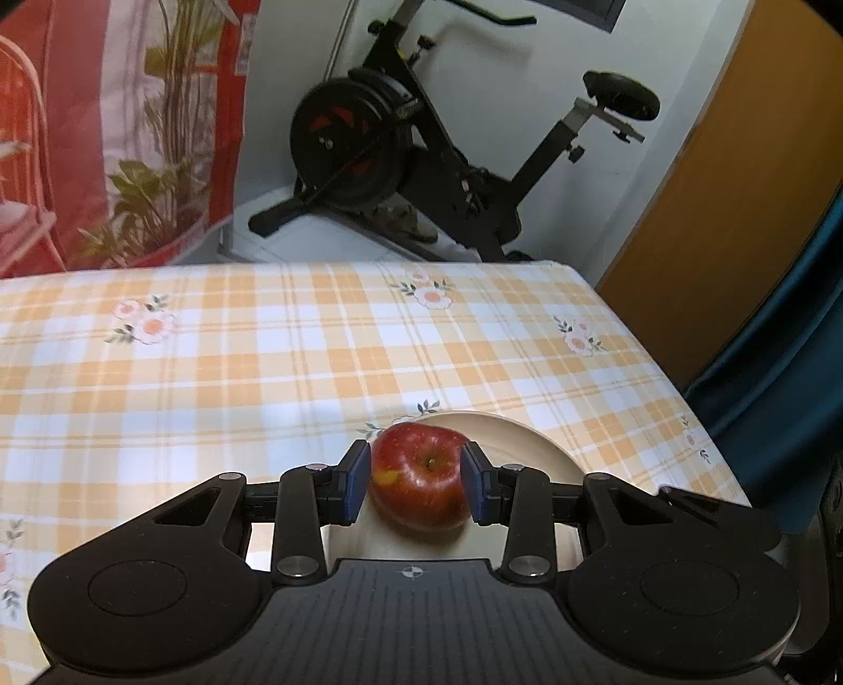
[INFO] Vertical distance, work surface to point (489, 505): 13.8cm
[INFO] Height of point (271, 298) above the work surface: 0.0cm
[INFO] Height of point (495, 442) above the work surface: 1.6cm
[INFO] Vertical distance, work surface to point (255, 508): 13.2cm
